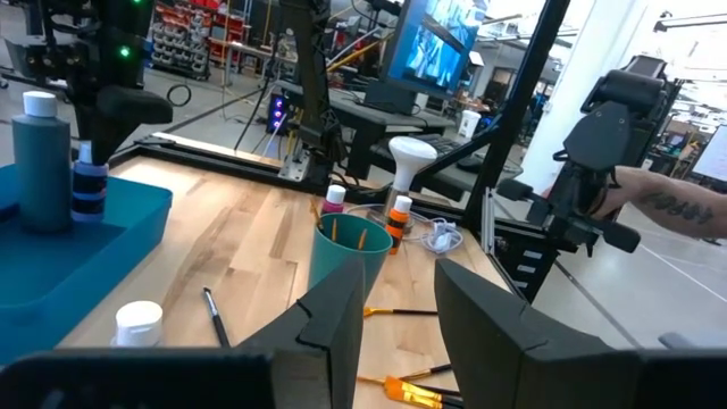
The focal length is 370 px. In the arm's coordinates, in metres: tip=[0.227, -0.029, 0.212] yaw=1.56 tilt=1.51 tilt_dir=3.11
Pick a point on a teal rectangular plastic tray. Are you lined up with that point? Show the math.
Teal rectangular plastic tray: at (82, 268)
Where the gripper would land if it went straight down: below the image
Gap right in the image: about -0.221 m
Gap up in the image: about 0.178 m
Image right, in the arm's axes = (cos(yaw), sin(yaw)) = (cos(1.56), sin(1.56)) = (0.011, 1.000)
Image up, in the arm's axes = (-sin(yaw), cos(yaw)) = (-1.000, 0.011)
Move = gap right * image right + gap up * image up = -0.221 * (0.011, 1.000) + 0.178 * (-1.000, 0.011) = (-0.180, -0.219) m
Target = tip + move = (0.227, -0.029) + (-0.180, -0.219) = (0.047, -0.248) m
Length of the move = sqrt((-0.180)^2 + (-0.219)^2) = 0.283 m
Lined up (within 0.02 m)? 0.283 >= 0.02, so no
